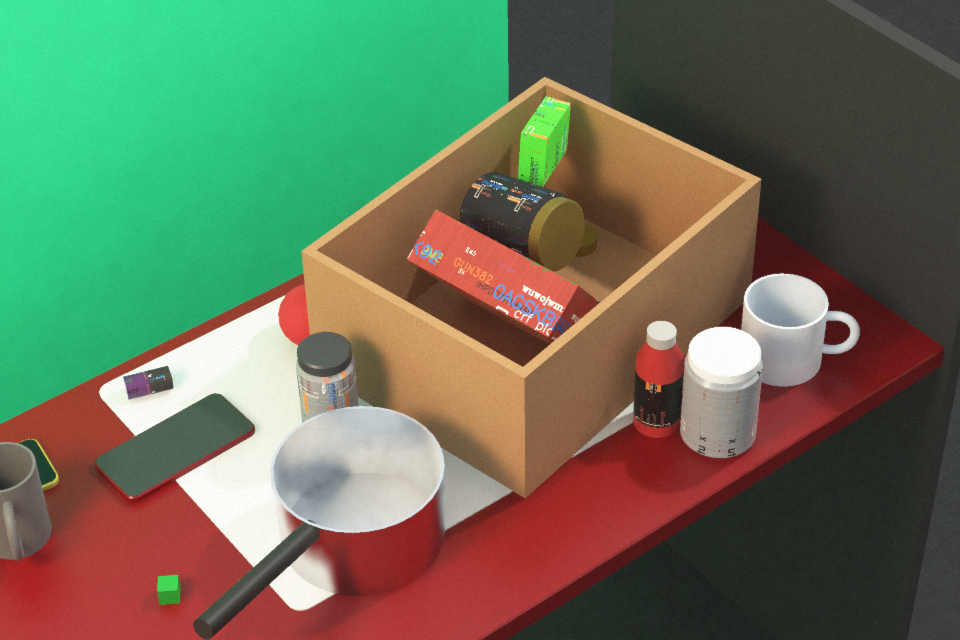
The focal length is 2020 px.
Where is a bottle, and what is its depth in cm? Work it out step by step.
Pixel: (658, 382)
Endpoints: (635, 378), (682, 380)
Size in pixels = √((682 − 635)² + (380 − 378)²) = 47 px
Real size ≈ 4.8 cm
Depth = focal length × real size / size in pixels = 2020 × 4.8 / 47 = 206.3 cm
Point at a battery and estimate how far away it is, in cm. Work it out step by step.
Pixel: (148, 382)
Endpoints: (125, 388), (171, 376)
Size in pixels = √((171 − 125)² + (388 − 376)²) = 48 px
Real size ≈ 5.0 cm
Depth = focal length × real size / size in pixels = 2020 × 5.0 / 48 = 210.4 cm
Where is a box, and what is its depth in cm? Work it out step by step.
Pixel: (544, 141)
Endpoints: (539, 185), (548, 97)
Size in pixels = √((548 − 539)² + (185 − 97)²) = 88 px
Real size ≈ 10.1 cm
Depth = focal length × real size / size in pixels = 2020 × 10.1 / 88 = 231.8 cm
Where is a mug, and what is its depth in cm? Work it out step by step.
Pixel: (797, 310)
Endpoints: (778, 274), (817, 371)
Size in pixels = √((817 − 778)² + (371 − 274)²) = 105 px
Real size ≈ 11.4 cm
Depth = focal length × real size / size in pixels = 2020 × 11.4 / 105 = 219.3 cm
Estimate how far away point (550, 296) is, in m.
2.070
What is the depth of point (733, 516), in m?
2.741
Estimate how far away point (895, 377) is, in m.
2.189
